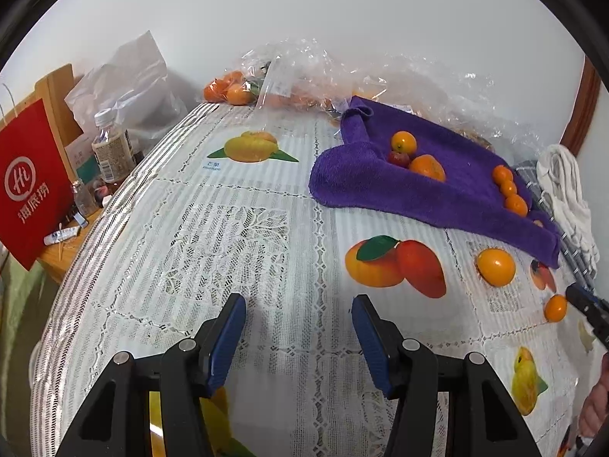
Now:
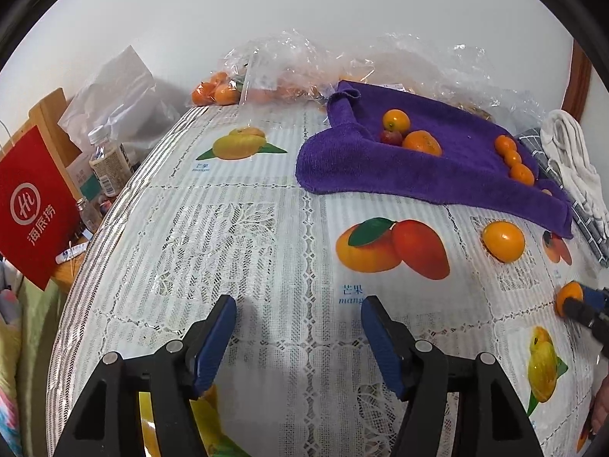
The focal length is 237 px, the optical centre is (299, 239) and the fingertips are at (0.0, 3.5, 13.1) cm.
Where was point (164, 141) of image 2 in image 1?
[173, 133]
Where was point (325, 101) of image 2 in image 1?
[337, 114]
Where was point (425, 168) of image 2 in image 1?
[431, 192]
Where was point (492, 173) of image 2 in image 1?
[490, 202]
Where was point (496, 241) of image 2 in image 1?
[489, 266]
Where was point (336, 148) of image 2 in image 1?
[351, 164]
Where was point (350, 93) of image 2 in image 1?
[364, 111]
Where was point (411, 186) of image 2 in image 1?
[416, 208]
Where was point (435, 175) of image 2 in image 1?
[439, 200]
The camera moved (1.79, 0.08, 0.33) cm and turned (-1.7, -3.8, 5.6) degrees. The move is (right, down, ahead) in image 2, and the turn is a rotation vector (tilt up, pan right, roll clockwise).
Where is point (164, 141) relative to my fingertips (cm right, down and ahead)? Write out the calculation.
In image 1: (173, 133)
Lens distortion: too large to triangulate
Depth by eye ~ 23.9 cm
Right of the camera ~ -16.5 cm
Down from the camera ~ -12.0 cm
Offset = (right, down, depth) - fingertips = (-16.5, -12.0, 23.9) - (0.0, 3.5, 13.1) = (-16.5, -15.5, 10.8) cm
Between the fingers? no
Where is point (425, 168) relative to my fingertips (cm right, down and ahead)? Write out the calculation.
In image 1: (431, 192)
Lens distortion: noticeable, but triangulation still works here
With the camera's turn undone = (431, 192) rotated by (1.7, 3.8, -5.6) degrees = (448, 169)
Disparity in x = 448 - 425 = 23 px
Pixels from centre = 448 - 299 = 149 px
Depth = (focal length * move right - pixels from centre * move ahead) / disparity = (237 * 1.79 - 149 * 0.33) / 23 = (424.23 - 49.17) / 23 = 375.06 / 23 = 16.3 cm
Right of the camera ~ 10.0 cm
Down from the camera ~ -5.6 cm
Offset = (right, down, depth) - fingertips = (10.0, -5.6, 16.3) - (0.0, 3.5, 13.1) = (10.0, -9.1, 3.2) cm
Between the fingers? no
